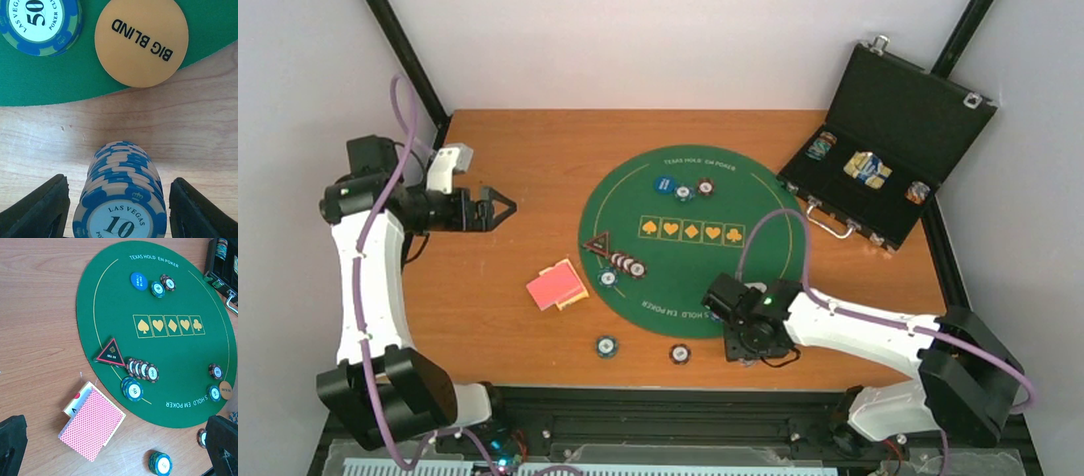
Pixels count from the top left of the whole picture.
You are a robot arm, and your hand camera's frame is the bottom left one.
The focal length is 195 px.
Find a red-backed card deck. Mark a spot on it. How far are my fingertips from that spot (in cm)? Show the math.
Where the fingertips would meet: pixel (116, 427), depth ≈ 9.5 cm
Red-backed card deck: pixel (92, 424), depth ≈ 30.6 cm
Forward = object depth − fingertip depth = 30.6 − 9.5 = 21.1 cm
Right of the fingertips ≈ -3.5 cm
Down from the fingertips ≈ 7.1 cm
Total distance = √(forward² + right² + down²) = √(21.1² + (-3.5)² + 7.1²) = 22.5 cm
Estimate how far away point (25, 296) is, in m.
0.343
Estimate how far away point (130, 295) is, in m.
0.447
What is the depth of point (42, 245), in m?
0.383
